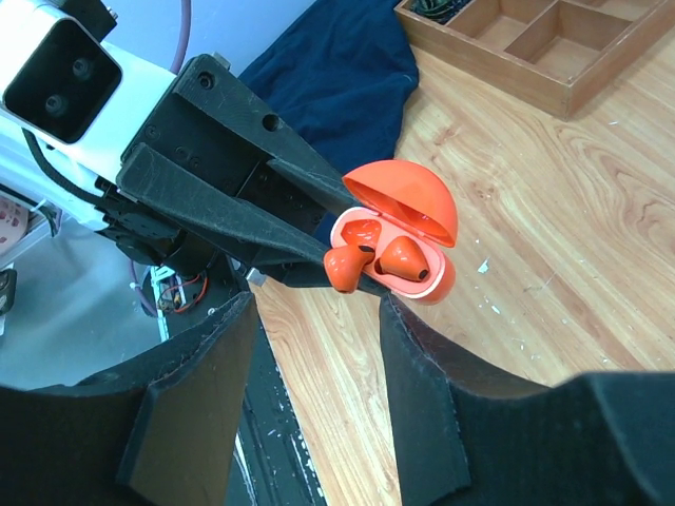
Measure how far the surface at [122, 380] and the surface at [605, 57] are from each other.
about 46.8 centimeters
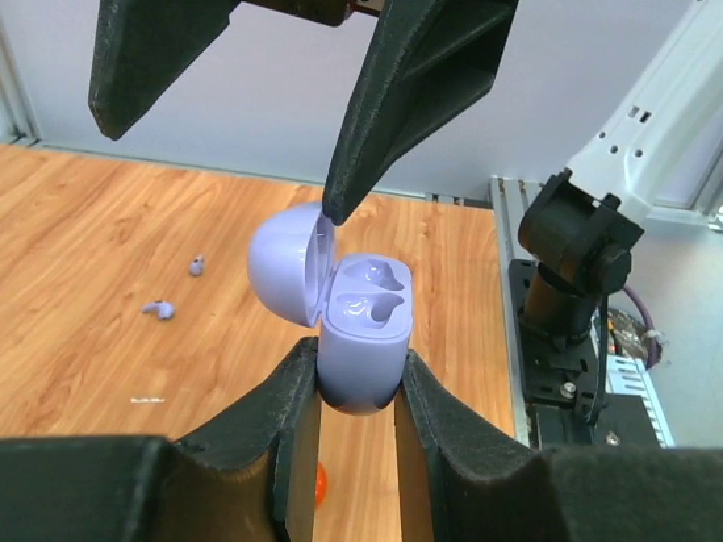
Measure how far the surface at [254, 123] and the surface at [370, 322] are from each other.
about 70.6 centimeters
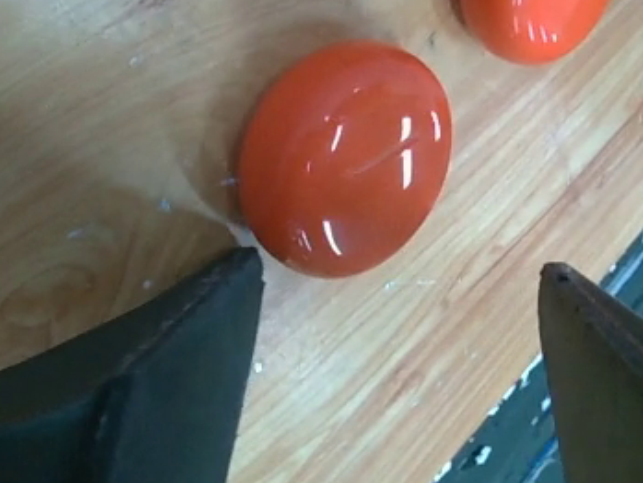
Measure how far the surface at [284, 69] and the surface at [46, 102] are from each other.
about 4.5 centimeters
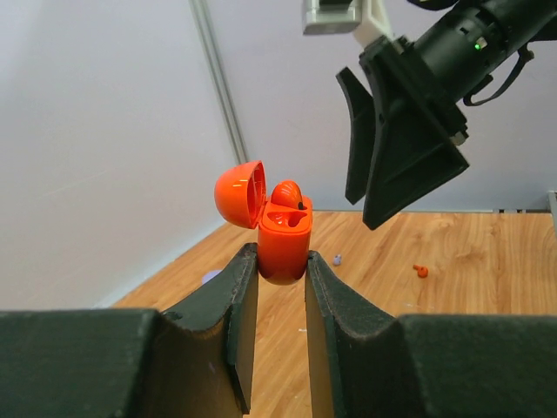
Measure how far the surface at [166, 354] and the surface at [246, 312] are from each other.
about 5.6 centimeters
